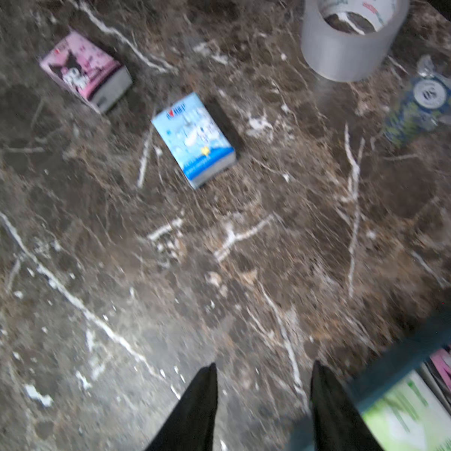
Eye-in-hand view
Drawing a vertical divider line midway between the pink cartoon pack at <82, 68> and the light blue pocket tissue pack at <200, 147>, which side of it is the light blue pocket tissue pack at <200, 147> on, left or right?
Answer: right
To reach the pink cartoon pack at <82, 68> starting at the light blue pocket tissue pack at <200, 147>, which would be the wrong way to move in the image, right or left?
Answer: right
